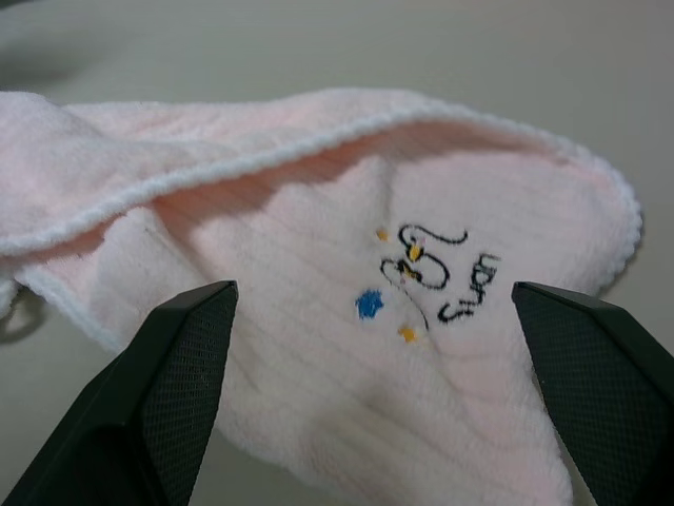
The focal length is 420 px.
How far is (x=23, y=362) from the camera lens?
16.2 cm

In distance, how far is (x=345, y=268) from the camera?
6.85 inches

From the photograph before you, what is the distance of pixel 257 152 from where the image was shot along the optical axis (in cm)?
19.4

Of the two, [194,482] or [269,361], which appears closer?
[194,482]

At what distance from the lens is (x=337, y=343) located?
157 millimetres

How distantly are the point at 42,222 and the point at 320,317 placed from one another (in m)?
0.132

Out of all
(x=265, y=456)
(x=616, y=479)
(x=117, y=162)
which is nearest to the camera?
(x=616, y=479)

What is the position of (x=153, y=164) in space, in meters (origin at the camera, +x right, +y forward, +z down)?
(-0.079, 0.184, -0.039)

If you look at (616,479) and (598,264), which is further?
(598,264)

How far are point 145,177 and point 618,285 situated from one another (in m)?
0.210

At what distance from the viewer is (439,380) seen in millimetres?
147

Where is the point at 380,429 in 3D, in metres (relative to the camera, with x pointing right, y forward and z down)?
(0.016, 0.139, 0.059)

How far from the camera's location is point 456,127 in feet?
0.707

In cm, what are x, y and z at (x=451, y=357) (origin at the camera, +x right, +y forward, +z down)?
(4.5, 15.5, 3.9)

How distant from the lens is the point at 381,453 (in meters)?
0.135

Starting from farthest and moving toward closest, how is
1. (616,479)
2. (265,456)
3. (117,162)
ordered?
(117,162) > (265,456) > (616,479)

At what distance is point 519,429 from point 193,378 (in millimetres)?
108

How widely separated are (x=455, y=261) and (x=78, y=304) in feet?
0.522

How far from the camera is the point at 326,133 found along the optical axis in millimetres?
200

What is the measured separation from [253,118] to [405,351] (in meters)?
0.147

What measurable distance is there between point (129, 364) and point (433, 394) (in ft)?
0.357

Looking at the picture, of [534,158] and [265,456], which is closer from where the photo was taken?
[265,456]

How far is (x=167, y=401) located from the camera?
0.065 meters
